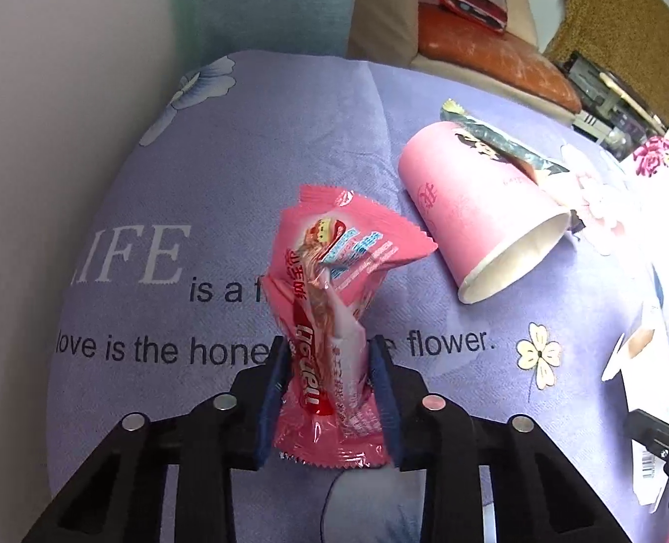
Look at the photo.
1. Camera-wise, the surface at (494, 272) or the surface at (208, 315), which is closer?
Of the two, the surface at (494, 272) and the surface at (208, 315), the one nearest the camera is the surface at (208, 315).
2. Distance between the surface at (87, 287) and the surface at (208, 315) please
As the crow flies, the surface at (87, 287) to the surface at (208, 315) is 8 centimetres.
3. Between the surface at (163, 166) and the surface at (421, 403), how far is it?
The estimated distance from the surface at (163, 166) to the surface at (421, 403) is 21 centimetres.
